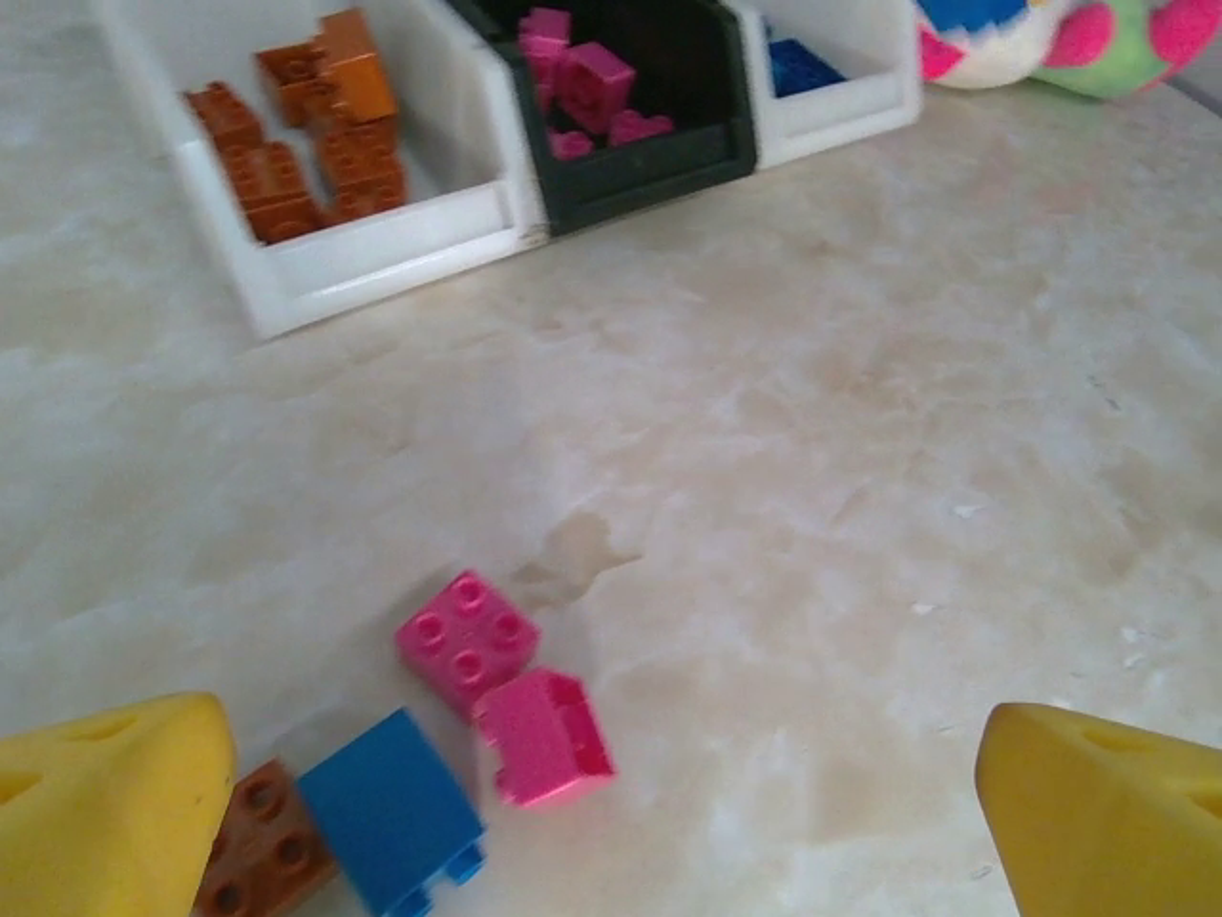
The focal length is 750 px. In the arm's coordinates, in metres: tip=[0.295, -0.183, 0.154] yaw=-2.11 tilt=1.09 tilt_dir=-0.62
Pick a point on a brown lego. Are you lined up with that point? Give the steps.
Brown lego: pixel (270, 860)
Going straight down, the gripper lands at: (517, 884)
Offset right in the picture ≈ -0.063 m
Offset up in the picture ≈ 0.000 m
Picture right, in the arm's axes = (cos(yaw), sin(yaw)) = (cos(-2.11), sin(-2.11)) = (-0.513, -0.858)
Picture up, in the arm's axes = (-sin(yaw), cos(yaw)) = (0.858, -0.513)
Move = offset right * picture right + offset up * picture up = -0.063 * (-0.513, -0.858) + 0.000 * (0.858, -0.513) = (0.032, 0.054) m
Target = tip + move = (0.295, -0.183) + (0.032, 0.054) = (0.327, -0.129) m
Distance to move = sqrt(0.032^2 + 0.054^2) = 0.063 m
Lined up (within 0.02 m)? 0.063 >= 0.02, so no
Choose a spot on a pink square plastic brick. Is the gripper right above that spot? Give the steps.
Pink square plastic brick: pixel (468, 640)
Going straight down, the gripper lands at: (517, 884)
Offset right in the picture ≈ -0.021 m
Offset up in the picture ≈ 0.060 m
Picture right, in the arm's axes = (cos(yaw), sin(yaw)) = (cos(-2.11), sin(-2.11)) = (-0.513, -0.858)
Picture up, in the arm's axes = (-sin(yaw), cos(yaw)) = (0.858, -0.513)
Move = offset right * picture right + offset up * picture up = -0.021 * (-0.513, -0.858) + 0.060 * (0.858, -0.513) = (0.062, -0.013) m
Target = tip + move = (0.295, -0.183) + (0.062, -0.013) = (0.357, -0.196) m
Distance to move = sqrt(0.062^2 + (-0.013)^2) = 0.063 m
Lined up (within 0.02 m)? 0.063 >= 0.02, so no
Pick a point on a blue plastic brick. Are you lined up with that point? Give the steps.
Blue plastic brick: pixel (396, 820)
Going straight down, the gripper lands at: (517, 884)
Offset right in the picture ≈ -0.033 m
Offset up in the picture ≈ 0.008 m
Picture right, in the arm's axes = (cos(yaw), sin(yaw)) = (cos(-2.11), sin(-2.11)) = (-0.513, -0.858)
Picture up, in the arm's axes = (-sin(yaw), cos(yaw)) = (0.858, -0.513)
Move = offset right * picture right + offset up * picture up = -0.033 * (-0.513, -0.858) + 0.008 * (0.858, -0.513) = (0.024, 0.024) m
Target = tip + move = (0.295, -0.183) + (0.024, 0.024) = (0.319, -0.159) m
Distance to move = sqrt(0.024^2 + 0.024^2) = 0.034 m
Lined up (within 0.02 m)? 0.034 >= 0.02, so no
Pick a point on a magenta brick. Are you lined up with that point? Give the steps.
Magenta brick: pixel (592, 81)
Going straight down, the gripper lands at: (517, 884)
Offset right in the picture ≈ 0.008 m
Offset up in the picture ≈ 0.351 m
Picture right, in the arm's axes = (cos(yaw), sin(yaw)) = (cos(-2.11), sin(-2.11)) = (-0.513, -0.858)
Picture up, in the arm's axes = (-sin(yaw), cos(yaw)) = (0.858, -0.513)
Move = offset right * picture right + offset up * picture up = 0.008 * (-0.513, -0.858) + 0.351 * (0.858, -0.513) = (0.297, -0.187) m
Target = tip + move = (0.295, -0.183) + (0.297, -0.187) = (0.592, -0.370) m
Distance to move = sqrt(0.297^2 + (-0.187)^2) = 0.351 m
Lined up (within 0.02 m)? 0.351 >= 0.02, so no
